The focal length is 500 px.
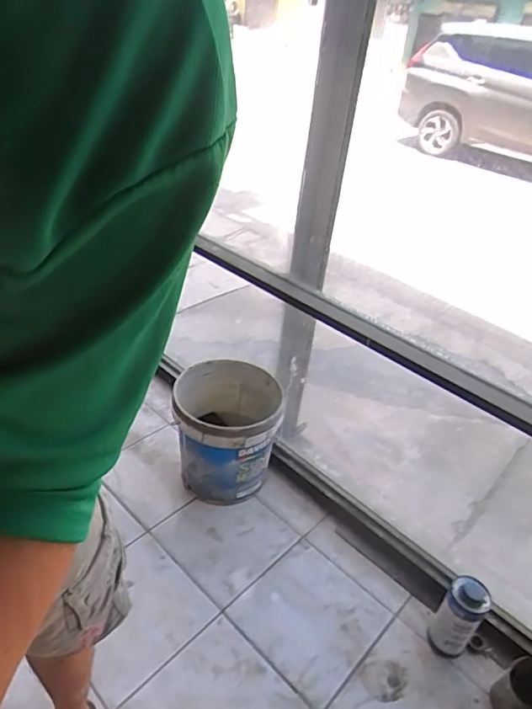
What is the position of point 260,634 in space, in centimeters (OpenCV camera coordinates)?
(-1.3, 65.4, 116.0)

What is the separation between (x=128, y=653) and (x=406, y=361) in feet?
2.828

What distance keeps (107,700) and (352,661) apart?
1.756ft

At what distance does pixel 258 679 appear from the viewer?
1067mm

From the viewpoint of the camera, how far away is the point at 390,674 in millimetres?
1121

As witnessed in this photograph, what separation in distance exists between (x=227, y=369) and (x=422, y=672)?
943 millimetres

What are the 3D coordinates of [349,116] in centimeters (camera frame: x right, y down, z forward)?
(20.0, -56.7, 118.3)

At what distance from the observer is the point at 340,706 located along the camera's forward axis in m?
1.057

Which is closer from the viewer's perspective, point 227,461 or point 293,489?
point 227,461

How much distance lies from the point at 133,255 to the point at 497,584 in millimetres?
1506

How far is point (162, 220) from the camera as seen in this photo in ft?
0.649

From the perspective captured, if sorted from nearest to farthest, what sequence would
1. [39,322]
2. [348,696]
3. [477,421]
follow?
[39,322] < [348,696] < [477,421]

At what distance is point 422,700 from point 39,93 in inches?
52.33

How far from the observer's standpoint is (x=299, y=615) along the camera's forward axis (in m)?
1.204

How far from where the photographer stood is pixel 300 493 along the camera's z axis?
5.041 ft

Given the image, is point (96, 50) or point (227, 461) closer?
point (96, 50)

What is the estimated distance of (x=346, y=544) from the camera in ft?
4.599

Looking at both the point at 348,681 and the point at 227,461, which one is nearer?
the point at 348,681

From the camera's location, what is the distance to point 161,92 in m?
0.165

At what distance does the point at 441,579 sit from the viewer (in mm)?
1258

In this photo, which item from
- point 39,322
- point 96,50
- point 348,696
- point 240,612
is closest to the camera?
point 96,50

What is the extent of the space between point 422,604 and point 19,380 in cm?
129.3

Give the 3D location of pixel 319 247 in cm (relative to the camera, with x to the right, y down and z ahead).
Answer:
(14.0, -28.0, 130.4)
